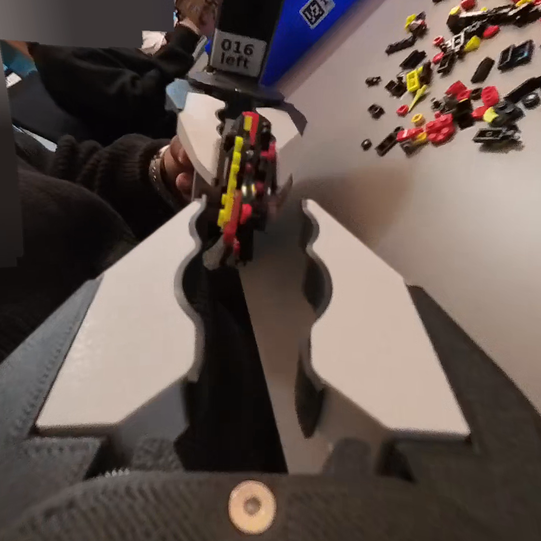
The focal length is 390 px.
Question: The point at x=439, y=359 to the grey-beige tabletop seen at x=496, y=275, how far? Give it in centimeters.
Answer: Around 12.0 cm.

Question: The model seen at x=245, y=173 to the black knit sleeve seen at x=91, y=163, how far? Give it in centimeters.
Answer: Around 27.8 cm.

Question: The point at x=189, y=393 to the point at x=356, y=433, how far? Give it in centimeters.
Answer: Around 3.0 cm.

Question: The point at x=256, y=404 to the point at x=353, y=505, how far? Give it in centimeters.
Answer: Around 19.8 cm.

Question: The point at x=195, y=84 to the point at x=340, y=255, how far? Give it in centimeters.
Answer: Around 21.3 cm.

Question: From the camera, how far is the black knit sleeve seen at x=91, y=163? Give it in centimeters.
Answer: The depth is 38.2 cm.

